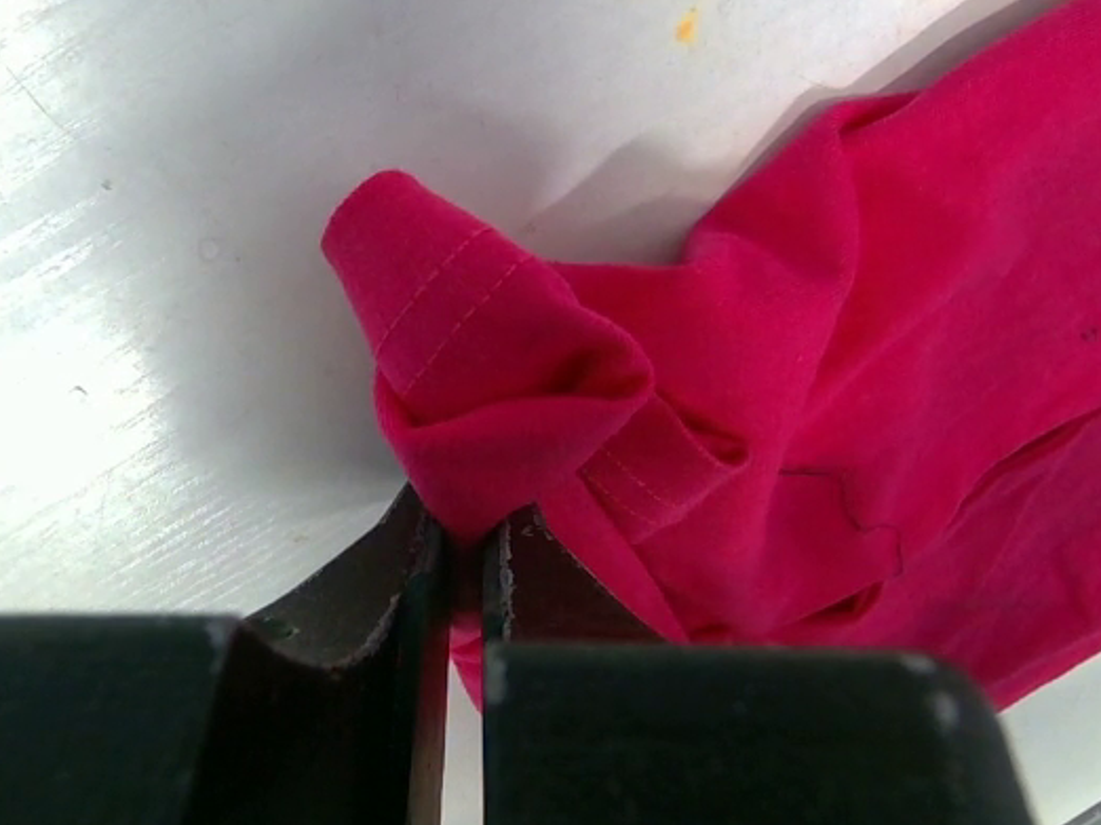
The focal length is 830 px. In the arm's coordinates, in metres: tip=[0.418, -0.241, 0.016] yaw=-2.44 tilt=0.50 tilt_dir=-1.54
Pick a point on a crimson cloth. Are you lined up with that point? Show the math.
Crimson cloth: pixel (884, 418)
Where the gripper would land: (470, 466)
Gap right in the picture ~ 0.087 m
Gap up in the picture ~ -0.002 m
Picture right, in the arm's axes = (cos(yaw), sin(yaw)) = (cos(-2.44), sin(-2.44)) = (-0.764, -0.645)
Picture up, in the arm's axes = (-sin(yaw), cos(yaw)) = (0.645, -0.764)
Move = gap right * picture right + gap up * picture up = 0.087 * (-0.764, -0.645) + (-0.002) * (0.645, -0.764) = (-0.068, -0.055) m
New position = tip + move = (0.418, -0.241) + (-0.068, -0.055) = (0.350, -0.296) m
Length of the move = sqrt((-0.068)**2 + (-0.055)**2) = 0.087 m
Lined up (within 0.02 m)? 0.087 >= 0.02, so no
